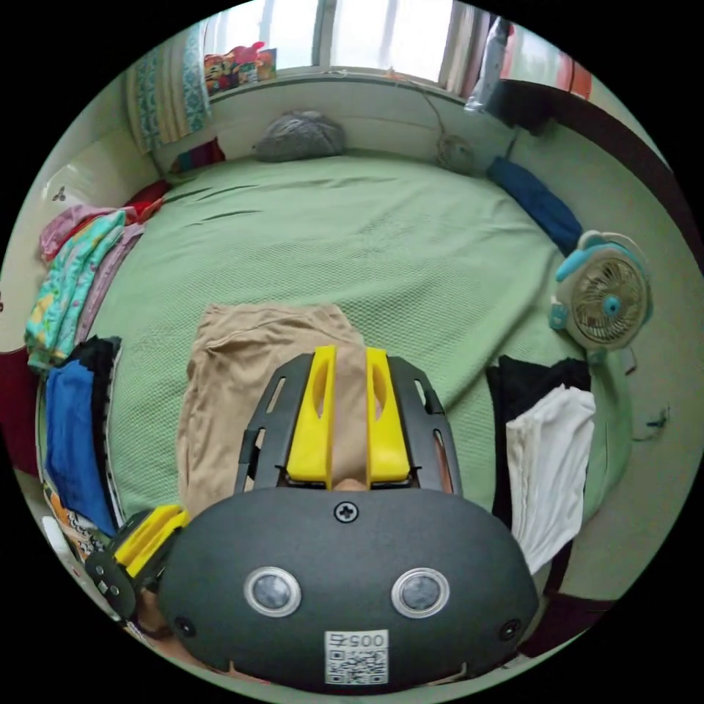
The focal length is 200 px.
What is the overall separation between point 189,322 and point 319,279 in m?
0.24

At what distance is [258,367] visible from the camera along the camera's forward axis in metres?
0.25

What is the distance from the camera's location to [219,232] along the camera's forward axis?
1.285 feet

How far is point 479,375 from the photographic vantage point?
0.27m

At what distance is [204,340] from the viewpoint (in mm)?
248

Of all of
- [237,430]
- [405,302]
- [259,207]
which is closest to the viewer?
[237,430]

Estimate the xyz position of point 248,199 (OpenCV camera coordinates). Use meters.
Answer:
(-0.327, -0.482, 0.469)

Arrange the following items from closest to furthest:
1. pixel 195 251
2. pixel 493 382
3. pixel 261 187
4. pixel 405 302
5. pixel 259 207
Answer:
pixel 493 382 → pixel 405 302 → pixel 195 251 → pixel 259 207 → pixel 261 187

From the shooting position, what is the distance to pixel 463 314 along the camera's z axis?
0.32 meters

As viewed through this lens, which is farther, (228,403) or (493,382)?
(493,382)

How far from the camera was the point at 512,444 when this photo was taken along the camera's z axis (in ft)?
0.66

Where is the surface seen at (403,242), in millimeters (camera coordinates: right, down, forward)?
(108, -247, 398)

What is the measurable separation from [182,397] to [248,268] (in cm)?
25.4

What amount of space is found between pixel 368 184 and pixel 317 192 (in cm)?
18.2

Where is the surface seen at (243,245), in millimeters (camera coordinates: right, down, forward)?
(-239, -239, 367)

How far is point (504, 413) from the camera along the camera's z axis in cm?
24.1

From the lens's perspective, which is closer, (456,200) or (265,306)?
(265,306)

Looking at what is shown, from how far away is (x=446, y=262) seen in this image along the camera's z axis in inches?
14.76

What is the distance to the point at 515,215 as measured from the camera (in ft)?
1.84

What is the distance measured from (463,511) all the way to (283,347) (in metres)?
0.25

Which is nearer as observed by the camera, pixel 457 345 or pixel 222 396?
pixel 222 396

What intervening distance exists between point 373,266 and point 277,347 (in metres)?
0.23

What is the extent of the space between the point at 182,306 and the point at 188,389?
16.9cm
